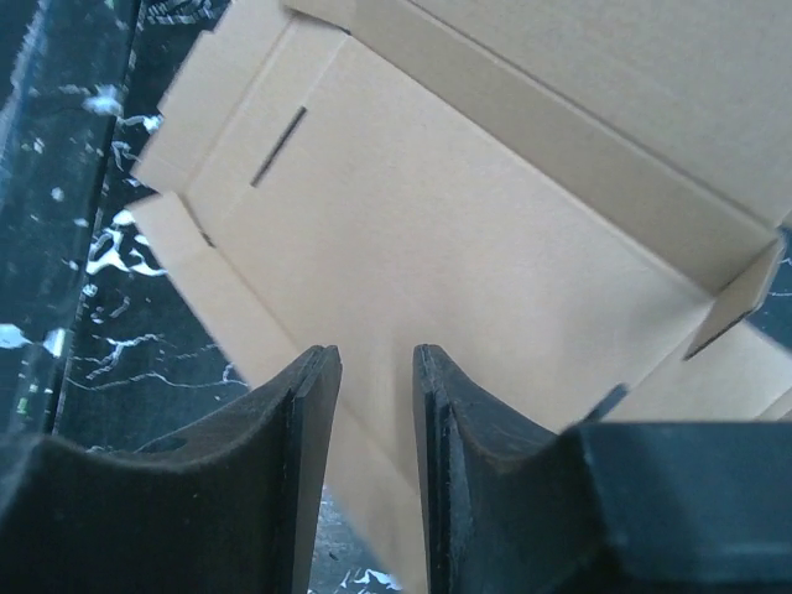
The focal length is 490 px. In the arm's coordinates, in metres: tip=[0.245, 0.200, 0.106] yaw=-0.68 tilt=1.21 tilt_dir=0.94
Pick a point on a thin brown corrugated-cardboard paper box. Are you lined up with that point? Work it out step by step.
Thin brown corrugated-cardboard paper box: at (468, 176)
Where the gripper would land if lowered straight down: (392, 389)
Gap right in the picture ~ 0.036 m
Gap up in the picture ~ 0.084 m
Picture right, in the arm's axes = (cos(yaw), sin(yaw)) = (cos(-0.68), sin(-0.68)) = (0.778, -0.629)
Picture up, in the arm's axes = (-sin(yaw), cos(yaw)) = (0.629, 0.778)
Move = gap right * picture right + gap up * picture up = 0.036 * (0.778, -0.629) + 0.084 * (0.629, 0.778) = (0.081, 0.043) m
Goal = tip + move = (0.245, 0.200) + (0.081, 0.043) = (0.326, 0.243) m
Length of the move = sqrt(0.081**2 + 0.043**2) = 0.092 m
Lined up (within 0.02 m)? 0.092 >= 0.02, so no
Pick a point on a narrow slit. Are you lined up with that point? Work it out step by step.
Narrow slit: at (301, 111)
Where the gripper would land if lowered straight down: (392, 389)
Gap right in the picture ~ -0.045 m
Gap up in the picture ~ 0.140 m
Picture right, in the arm's axes = (cos(yaw), sin(yaw)) = (cos(-0.68), sin(-0.68)) = (0.778, -0.629)
Picture up, in the arm's axes = (-sin(yaw), cos(yaw)) = (0.629, 0.778)
Move = gap right * picture right + gap up * picture up = -0.045 * (0.778, -0.629) + 0.140 * (0.629, 0.778) = (0.053, 0.137) m
Goal = tip + move = (0.245, 0.200) + (0.053, 0.137) = (0.298, 0.337) m
Length of the move = sqrt(0.053**2 + 0.137**2) = 0.147 m
Lined up (within 0.02 m)? 0.147 >= 0.02, so no
